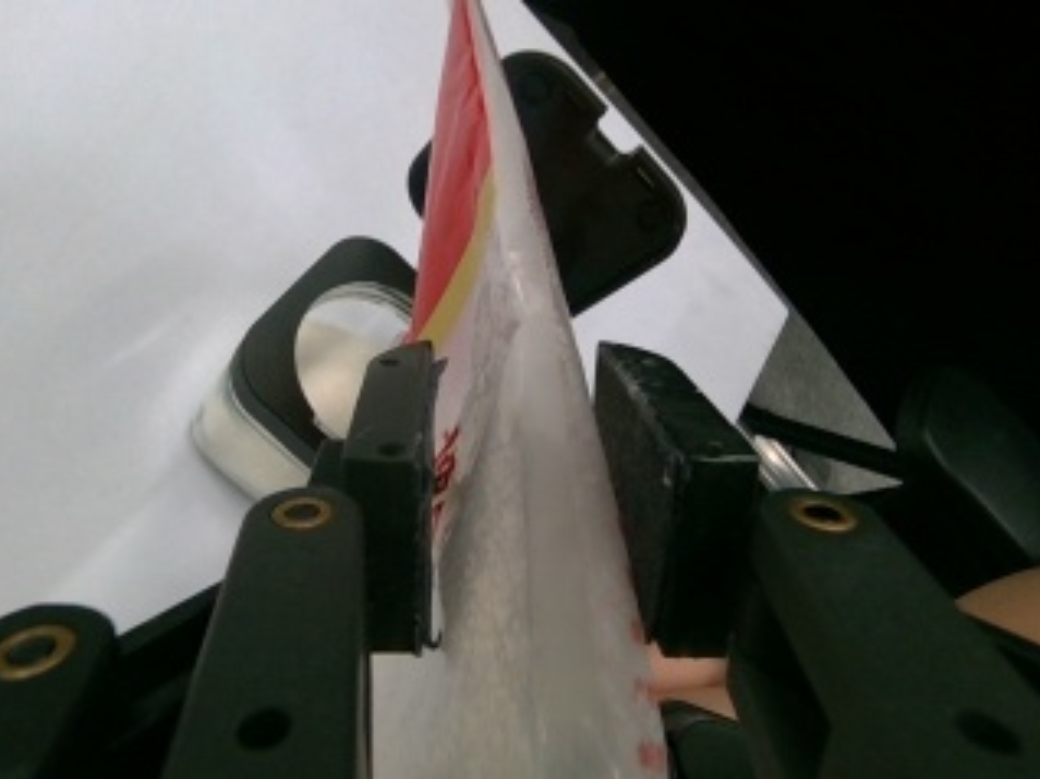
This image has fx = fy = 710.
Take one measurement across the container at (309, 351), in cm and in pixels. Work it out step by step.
Real size ≈ 10.3 cm
Edge pixels: (231, 480), (385, 244)
Size in pixels = √((385 − 231)² + (480 − 244)²) = 282 px
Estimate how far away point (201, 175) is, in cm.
30.1
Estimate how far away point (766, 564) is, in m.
0.072
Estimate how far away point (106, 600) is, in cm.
24.1
